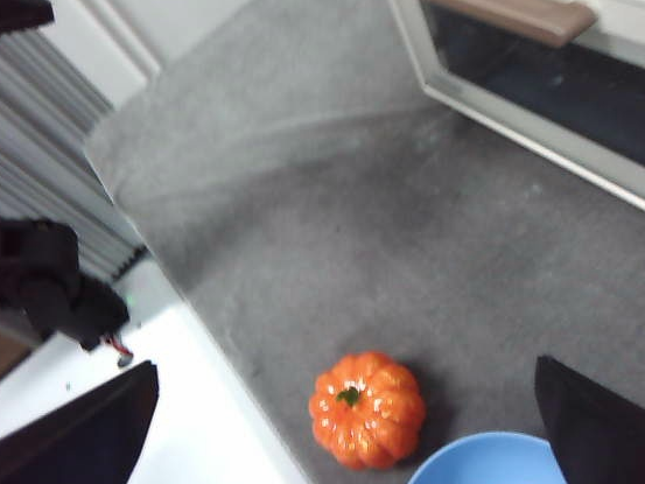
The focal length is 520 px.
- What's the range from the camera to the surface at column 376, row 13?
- Approx. 690 mm.
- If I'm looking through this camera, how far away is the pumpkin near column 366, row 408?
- Approx. 356 mm.
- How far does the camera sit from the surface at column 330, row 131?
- Approx. 601 mm.
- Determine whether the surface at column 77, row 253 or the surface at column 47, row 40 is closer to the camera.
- The surface at column 77, row 253.
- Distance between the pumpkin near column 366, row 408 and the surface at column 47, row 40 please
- Approx. 1374 mm.
